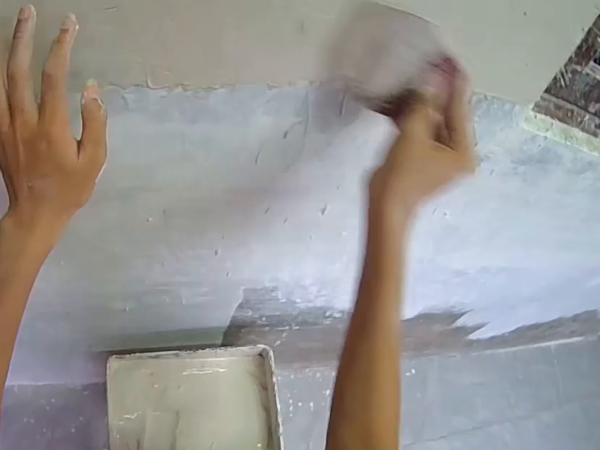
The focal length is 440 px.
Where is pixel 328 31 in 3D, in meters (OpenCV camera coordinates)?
(0.030, -0.157, 0.337)

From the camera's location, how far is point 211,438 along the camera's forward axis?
0.827m

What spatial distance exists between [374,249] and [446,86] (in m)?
0.147

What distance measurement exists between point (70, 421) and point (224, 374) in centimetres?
65.3

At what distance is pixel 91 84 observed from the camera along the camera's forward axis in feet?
0.969

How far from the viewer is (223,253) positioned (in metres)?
0.653

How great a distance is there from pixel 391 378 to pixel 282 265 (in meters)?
0.394

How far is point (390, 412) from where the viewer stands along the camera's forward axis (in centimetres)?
35.4

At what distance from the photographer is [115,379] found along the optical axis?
2.663 feet

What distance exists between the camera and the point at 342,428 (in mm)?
365

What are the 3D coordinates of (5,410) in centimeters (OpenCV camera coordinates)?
(-88.4, 55.3, 104.3)

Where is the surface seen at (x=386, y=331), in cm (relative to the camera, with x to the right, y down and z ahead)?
(7.3, 8.4, 35.6)

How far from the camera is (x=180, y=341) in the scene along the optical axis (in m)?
1.058

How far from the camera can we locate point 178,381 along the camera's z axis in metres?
0.866

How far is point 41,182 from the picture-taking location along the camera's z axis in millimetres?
282

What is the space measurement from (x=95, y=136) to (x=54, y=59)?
0.069 metres
